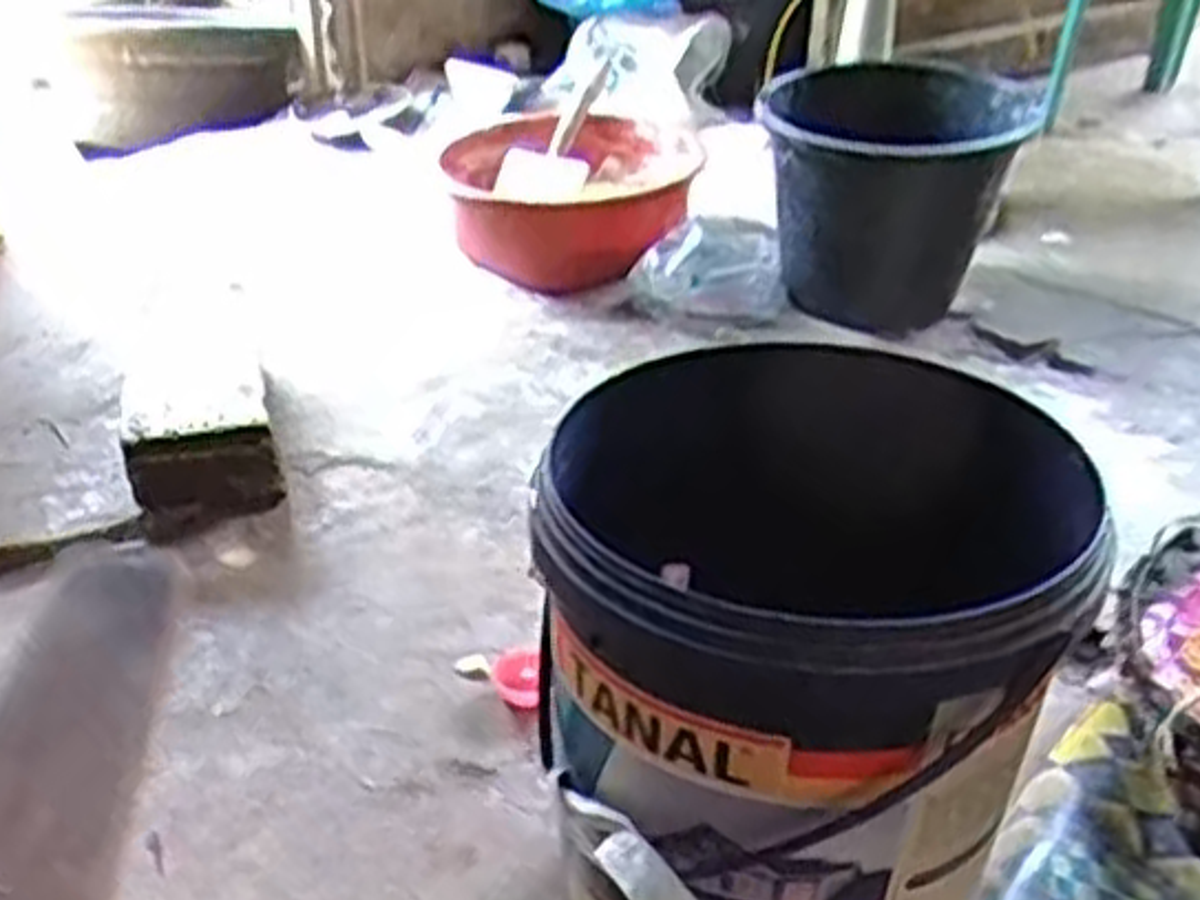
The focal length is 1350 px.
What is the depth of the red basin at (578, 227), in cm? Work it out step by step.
Opposite edges: (438, 161), (704, 161)
Real size ≈ 36.0 cm
Size in pixels = 704 - 438 = 266 px
Distance = focal length · real size / size in pixels = 1350 · 36.0 / 266 = 182.7 cm
